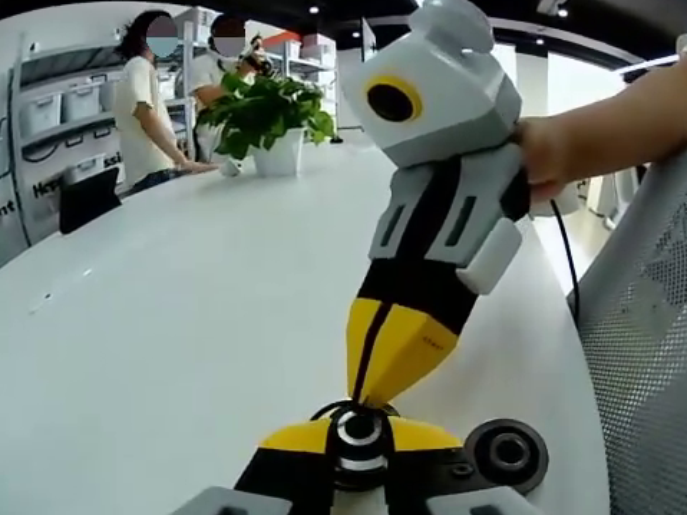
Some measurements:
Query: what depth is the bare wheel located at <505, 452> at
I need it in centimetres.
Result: About 10 centimetres.
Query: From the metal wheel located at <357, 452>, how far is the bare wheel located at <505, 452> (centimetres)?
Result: Around 6 centimetres.
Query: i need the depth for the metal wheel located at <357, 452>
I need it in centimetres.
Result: Roughly 10 centimetres from the viewpoint.
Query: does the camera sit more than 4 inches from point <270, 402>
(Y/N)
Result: Y
